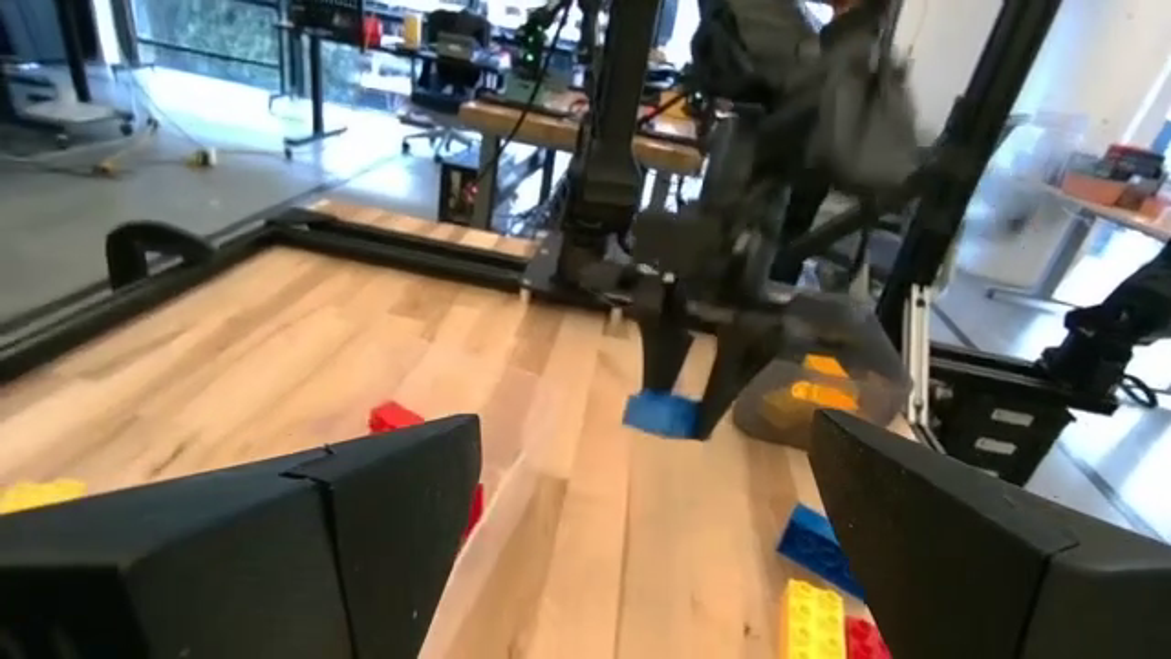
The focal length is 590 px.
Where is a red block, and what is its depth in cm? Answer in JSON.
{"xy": [396, 412], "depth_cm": 41.5}
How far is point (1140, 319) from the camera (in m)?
0.64
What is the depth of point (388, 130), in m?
4.66
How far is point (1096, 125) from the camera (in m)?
3.50
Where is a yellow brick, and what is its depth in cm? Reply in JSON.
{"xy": [811, 604], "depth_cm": 34.5}
